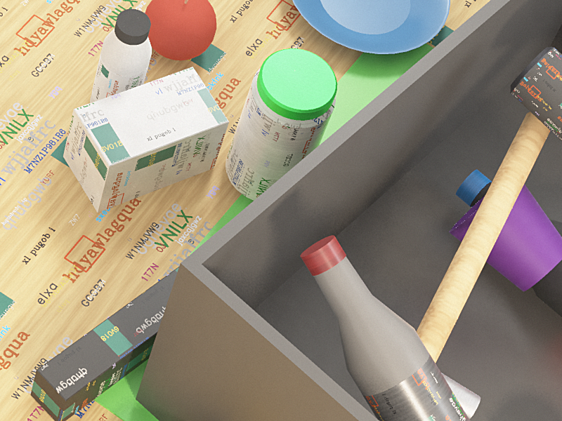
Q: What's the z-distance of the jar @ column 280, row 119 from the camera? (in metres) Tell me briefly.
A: The camera is 1.70m from the jar @ column 280, row 119.
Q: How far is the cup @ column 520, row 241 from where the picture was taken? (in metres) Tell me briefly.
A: Looks like 1.70m.
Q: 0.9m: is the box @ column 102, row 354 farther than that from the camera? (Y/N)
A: Y
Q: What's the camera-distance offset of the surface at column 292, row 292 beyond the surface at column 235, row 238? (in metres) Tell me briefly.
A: The surface at column 292, row 292 sits 0.23m further back.
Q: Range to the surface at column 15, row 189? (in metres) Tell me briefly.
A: I'd say 1.76m.
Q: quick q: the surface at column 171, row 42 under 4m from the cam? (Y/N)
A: Y
